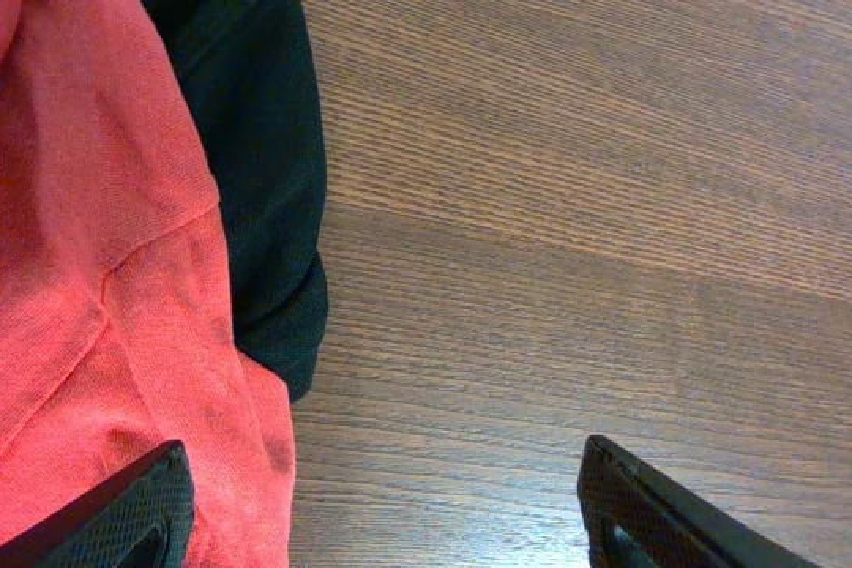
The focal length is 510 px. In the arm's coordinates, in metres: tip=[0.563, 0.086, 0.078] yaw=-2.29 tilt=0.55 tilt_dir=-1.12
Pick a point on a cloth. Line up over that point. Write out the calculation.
Cloth: pixel (63, 362)
Where the gripper would land: (329, 392)
Offset right in the image ≈ -0.073 m
Offset up in the image ≈ 0.015 m
Image right, in the arm's axes = (cos(yaw), sin(yaw)) = (cos(-2.29), sin(-2.29)) = (-0.659, -0.752)
Image up, in the arm's axes = (-sin(yaw), cos(yaw)) = (0.752, -0.659)
Move = offset right · image right + offset up · image up = -0.073 · (-0.659, -0.752) + 0.015 · (0.752, -0.659) = (0.059, 0.045) m
New position = tip + move = (0.563, 0.086) + (0.059, 0.045) = (0.622, 0.131) m
Length of the move = √(0.059² + 0.045²) = 0.074 m
Lined up before moving (within 0.02 m)? 0.074 ≥ 0.02, so no
